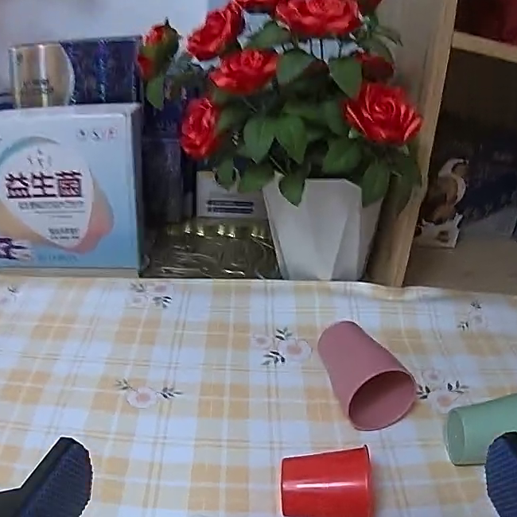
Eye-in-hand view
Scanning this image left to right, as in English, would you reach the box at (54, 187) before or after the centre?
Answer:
Before.
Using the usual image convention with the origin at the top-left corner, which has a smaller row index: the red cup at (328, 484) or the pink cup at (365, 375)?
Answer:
The pink cup.
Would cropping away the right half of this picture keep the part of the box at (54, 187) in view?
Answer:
Yes.
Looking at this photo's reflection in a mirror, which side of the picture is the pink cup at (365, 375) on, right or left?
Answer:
Left.
